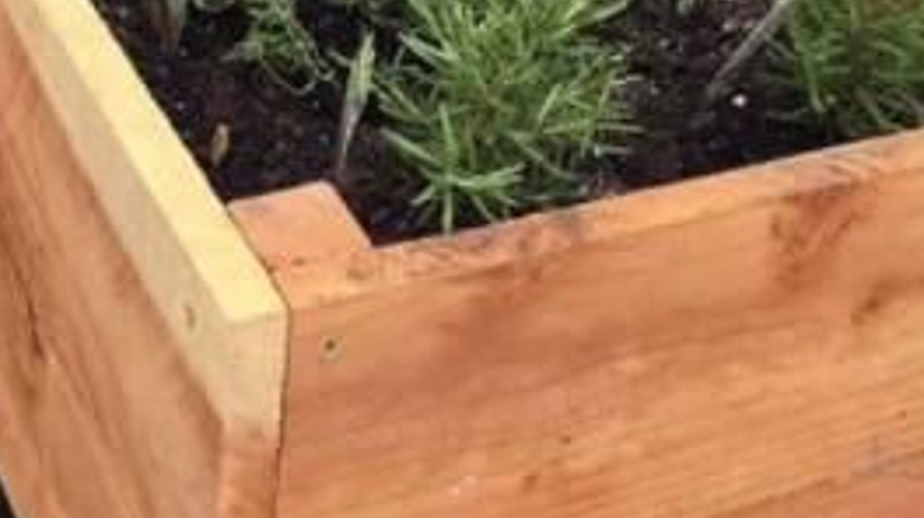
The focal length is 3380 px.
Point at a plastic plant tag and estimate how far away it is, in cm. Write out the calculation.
Position in the image: (355, 103)
Edges: (334, 180), (369, 29)
Span in the image = sqrt((369 - 334)^2 + (180 - 29)^2) = 155 px
Physical span: about 9.0 cm
Depth = focal length * physical span / span in the image = 3380 * 9.0 / 155 = 196.3 cm
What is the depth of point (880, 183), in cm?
179.8
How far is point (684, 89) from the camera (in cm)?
208.0
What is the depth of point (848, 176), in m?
1.790
